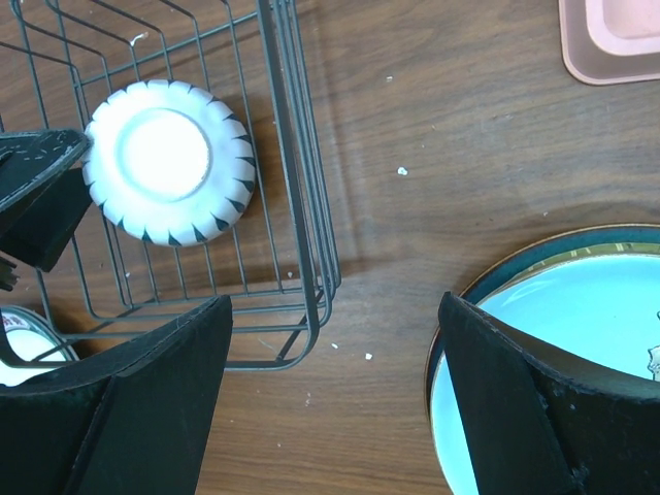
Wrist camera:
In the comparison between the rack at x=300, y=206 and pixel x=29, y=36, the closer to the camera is the rack at x=300, y=206.
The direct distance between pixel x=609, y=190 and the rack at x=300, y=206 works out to 18.2 cm.
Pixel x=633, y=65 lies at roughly 20.3 cm from the camera.
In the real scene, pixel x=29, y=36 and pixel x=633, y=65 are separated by 48.5 cm, point to point.
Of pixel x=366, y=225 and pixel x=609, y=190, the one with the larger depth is pixel x=366, y=225.
